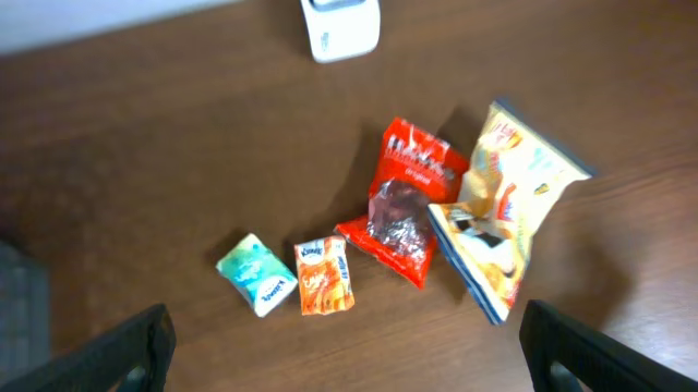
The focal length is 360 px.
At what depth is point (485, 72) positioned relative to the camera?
1.540 feet

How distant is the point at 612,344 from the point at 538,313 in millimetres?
18

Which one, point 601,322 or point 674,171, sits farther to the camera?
point 674,171

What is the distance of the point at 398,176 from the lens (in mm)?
388

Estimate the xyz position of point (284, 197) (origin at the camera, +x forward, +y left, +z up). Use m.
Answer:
(0.418, 0.078, -0.001)

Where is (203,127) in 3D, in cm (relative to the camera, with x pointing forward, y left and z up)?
(43.9, 18.3, 8.5)

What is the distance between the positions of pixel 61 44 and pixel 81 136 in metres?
0.144

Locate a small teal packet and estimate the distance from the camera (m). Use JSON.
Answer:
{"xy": [256, 273], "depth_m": 0.363}

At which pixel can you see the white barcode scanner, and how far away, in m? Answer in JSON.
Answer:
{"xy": [340, 26], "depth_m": 0.420}

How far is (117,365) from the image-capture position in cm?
7.3

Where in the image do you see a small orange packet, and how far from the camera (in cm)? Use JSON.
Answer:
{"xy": [325, 276], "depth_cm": 36.3}

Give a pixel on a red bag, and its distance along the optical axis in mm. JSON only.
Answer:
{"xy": [404, 201], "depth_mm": 380}

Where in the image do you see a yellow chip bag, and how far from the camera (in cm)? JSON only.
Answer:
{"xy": [507, 222], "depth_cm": 33.9}

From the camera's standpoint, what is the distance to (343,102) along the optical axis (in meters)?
0.453

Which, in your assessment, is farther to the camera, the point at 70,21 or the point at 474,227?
the point at 70,21

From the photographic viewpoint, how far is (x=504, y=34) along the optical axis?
0.486 metres

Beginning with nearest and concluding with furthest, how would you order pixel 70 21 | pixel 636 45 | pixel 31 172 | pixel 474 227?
pixel 474 227 < pixel 31 172 < pixel 70 21 < pixel 636 45

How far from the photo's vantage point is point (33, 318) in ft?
1.151

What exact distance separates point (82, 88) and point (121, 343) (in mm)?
508

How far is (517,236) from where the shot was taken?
0.352m

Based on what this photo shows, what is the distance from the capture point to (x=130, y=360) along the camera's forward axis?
7.7 centimetres

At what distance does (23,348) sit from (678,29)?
87.3 cm
